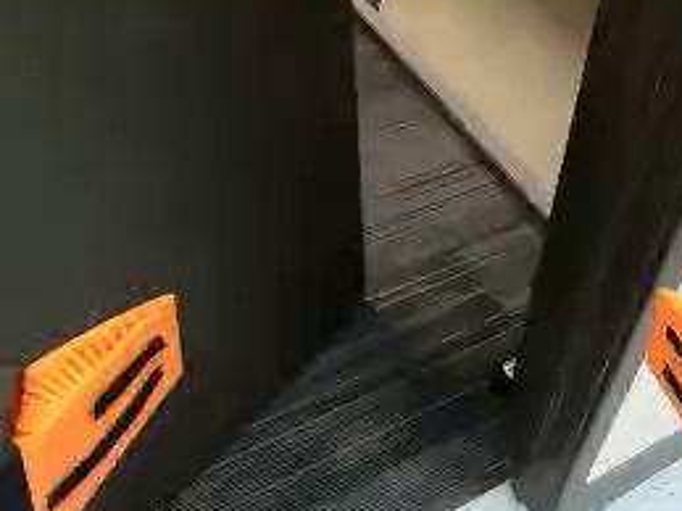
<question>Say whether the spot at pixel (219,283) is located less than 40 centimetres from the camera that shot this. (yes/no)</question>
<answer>no</answer>
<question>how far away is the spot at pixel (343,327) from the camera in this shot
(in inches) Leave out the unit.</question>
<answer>47.8</answer>
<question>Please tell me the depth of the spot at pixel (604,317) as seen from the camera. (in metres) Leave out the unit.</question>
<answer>0.602</answer>
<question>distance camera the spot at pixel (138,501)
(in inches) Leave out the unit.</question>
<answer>38.2</answer>
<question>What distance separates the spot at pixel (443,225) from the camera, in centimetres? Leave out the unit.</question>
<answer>136.2</answer>
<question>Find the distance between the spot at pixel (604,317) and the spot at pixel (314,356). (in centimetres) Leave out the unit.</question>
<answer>66.1</answer>
